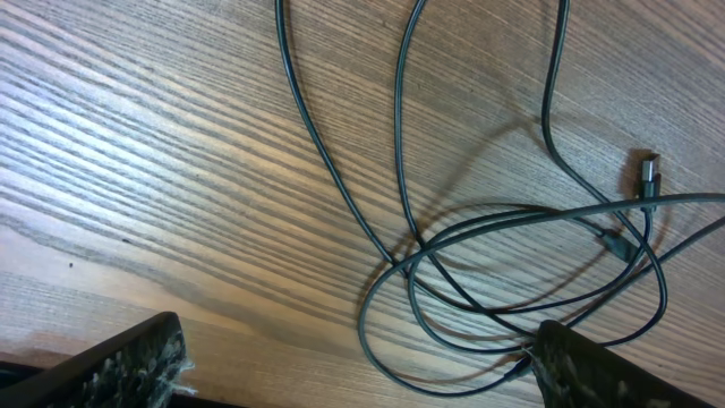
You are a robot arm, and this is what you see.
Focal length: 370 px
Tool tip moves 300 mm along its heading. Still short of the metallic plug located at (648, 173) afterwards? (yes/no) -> no
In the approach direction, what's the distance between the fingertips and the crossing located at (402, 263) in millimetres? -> 115 mm
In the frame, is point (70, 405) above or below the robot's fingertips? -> below
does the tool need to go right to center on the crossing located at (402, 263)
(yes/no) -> yes
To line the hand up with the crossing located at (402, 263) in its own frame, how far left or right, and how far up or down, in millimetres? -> right 24 mm and down 58 mm
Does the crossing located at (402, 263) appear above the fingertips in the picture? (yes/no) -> yes
